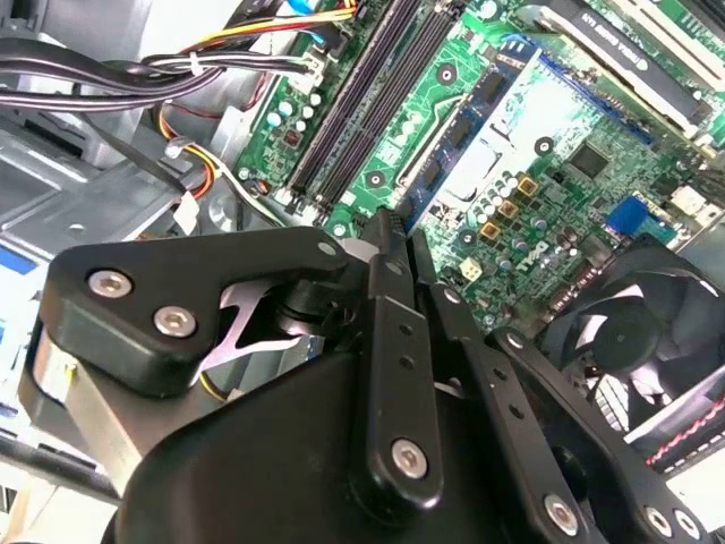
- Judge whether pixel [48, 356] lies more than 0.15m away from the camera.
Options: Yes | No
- No
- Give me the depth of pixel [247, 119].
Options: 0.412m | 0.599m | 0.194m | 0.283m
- 0.283m
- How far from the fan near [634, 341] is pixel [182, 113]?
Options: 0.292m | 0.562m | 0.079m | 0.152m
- 0.292m
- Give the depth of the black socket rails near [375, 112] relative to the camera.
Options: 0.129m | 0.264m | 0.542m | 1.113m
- 0.264m
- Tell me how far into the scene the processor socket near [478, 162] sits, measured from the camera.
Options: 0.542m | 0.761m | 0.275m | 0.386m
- 0.275m
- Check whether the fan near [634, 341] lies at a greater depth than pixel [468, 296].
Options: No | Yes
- No
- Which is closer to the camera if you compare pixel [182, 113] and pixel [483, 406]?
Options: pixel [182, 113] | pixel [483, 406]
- pixel [483, 406]
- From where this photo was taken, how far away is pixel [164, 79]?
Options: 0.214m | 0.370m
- 0.214m
